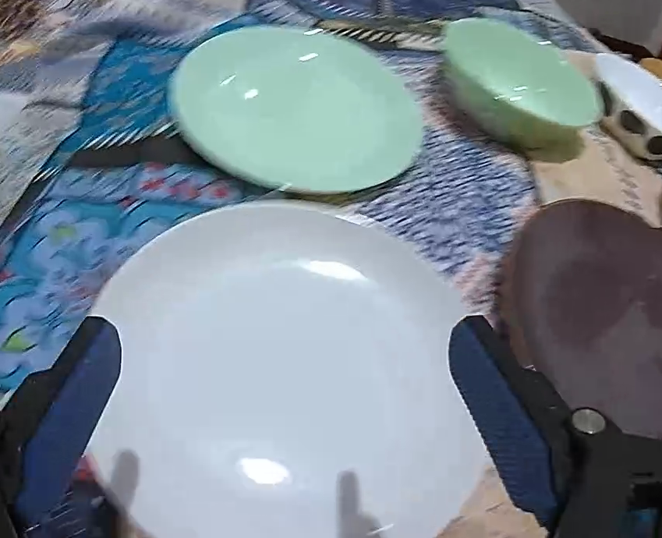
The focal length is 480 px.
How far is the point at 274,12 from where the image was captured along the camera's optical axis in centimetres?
49.0

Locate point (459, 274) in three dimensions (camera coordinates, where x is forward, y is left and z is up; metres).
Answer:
(0.279, -0.077, -0.004)

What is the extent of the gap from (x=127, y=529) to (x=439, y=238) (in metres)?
0.234

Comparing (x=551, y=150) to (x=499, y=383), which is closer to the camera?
(x=499, y=383)

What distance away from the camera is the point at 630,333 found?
26.2cm

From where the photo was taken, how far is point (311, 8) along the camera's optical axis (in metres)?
0.520

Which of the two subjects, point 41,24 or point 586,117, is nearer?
point 586,117

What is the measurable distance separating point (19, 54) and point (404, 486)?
0.701m

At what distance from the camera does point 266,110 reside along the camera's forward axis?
0.332 m

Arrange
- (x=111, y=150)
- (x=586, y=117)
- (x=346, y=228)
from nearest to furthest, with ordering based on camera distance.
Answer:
(x=346, y=228) < (x=111, y=150) < (x=586, y=117)

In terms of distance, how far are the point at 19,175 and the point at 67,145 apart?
5.2cm

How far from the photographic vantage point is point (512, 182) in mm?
317

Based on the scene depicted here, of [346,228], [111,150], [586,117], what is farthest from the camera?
[586,117]

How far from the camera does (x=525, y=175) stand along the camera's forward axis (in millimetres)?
321

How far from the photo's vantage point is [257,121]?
1.058 feet

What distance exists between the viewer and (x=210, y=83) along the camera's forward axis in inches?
12.82

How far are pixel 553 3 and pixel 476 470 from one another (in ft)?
2.577

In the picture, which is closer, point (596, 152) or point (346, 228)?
point (346, 228)

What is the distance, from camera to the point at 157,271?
0.750 ft

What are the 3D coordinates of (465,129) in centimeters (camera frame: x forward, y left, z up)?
(35.4, -10.6, 10.5)

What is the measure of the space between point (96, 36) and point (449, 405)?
1.704ft

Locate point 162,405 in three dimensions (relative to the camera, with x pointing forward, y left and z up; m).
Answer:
(0.199, 0.073, -0.063)

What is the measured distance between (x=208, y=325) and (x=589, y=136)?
1.175 ft
